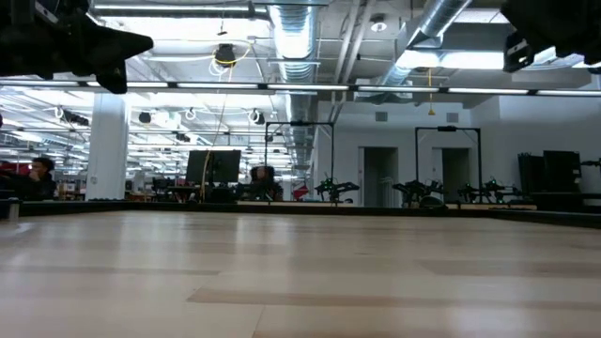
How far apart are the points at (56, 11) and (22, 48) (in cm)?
5.8
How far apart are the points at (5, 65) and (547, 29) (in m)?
0.631
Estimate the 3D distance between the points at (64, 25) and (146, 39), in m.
0.083
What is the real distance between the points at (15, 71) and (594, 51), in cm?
69.8
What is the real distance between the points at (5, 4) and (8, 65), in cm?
7.6
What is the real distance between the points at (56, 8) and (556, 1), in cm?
58.0
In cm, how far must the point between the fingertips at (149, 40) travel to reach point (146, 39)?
0.6
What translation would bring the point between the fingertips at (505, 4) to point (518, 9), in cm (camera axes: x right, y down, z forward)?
1.0, 1.0, -0.7
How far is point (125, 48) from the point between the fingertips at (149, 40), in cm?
3.1
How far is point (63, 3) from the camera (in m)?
0.376
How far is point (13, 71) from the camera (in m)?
0.375
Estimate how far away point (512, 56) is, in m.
0.446
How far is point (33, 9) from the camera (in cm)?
29.3
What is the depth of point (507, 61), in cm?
44.7
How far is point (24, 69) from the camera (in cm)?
37.3
